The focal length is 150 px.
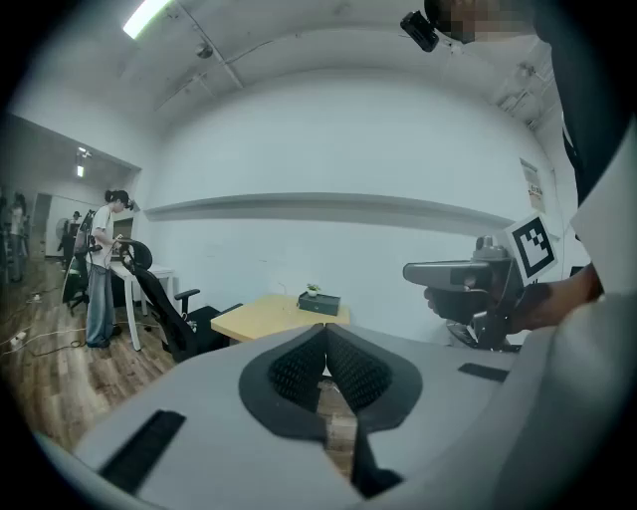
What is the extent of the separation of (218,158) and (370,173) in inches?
53.90

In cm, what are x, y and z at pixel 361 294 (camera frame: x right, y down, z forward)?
(30.4, 29.9, 106.1)

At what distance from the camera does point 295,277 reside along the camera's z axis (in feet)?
3.710

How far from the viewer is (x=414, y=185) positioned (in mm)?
863

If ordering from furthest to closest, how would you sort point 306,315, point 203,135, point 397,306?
1. point 203,135
2. point 397,306
3. point 306,315

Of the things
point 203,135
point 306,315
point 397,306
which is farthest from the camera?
point 203,135

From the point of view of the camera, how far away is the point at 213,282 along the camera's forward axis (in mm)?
1241

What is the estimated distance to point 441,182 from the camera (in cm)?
82.8

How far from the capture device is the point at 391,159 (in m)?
0.884

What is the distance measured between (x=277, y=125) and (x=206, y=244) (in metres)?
1.291

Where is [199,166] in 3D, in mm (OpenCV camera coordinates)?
(-1233, -889, 1160)

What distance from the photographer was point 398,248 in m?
1.038

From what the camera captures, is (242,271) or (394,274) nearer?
(394,274)

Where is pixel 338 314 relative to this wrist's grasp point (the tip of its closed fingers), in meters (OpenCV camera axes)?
(0.105, 0.316, 0.763)

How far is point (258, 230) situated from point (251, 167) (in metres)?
0.522

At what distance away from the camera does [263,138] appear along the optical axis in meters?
1.055

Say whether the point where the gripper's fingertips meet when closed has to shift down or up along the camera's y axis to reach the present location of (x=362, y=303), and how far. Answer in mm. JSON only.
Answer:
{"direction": "down", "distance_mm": 314}

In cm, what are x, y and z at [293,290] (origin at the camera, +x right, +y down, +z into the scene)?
(-21.0, 28.3, 112.8)

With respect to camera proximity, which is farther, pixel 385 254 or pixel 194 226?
pixel 194 226

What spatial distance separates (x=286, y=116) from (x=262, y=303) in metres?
1.538

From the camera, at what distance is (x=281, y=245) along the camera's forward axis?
3.798ft

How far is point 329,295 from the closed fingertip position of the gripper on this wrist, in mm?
1018

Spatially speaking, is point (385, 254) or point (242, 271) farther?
point (242, 271)

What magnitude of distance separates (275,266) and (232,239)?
49.0cm

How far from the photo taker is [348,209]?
1097 mm

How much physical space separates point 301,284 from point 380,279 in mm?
595

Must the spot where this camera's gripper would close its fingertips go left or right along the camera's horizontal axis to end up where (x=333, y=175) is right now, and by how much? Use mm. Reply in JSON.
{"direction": "right", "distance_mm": 84}
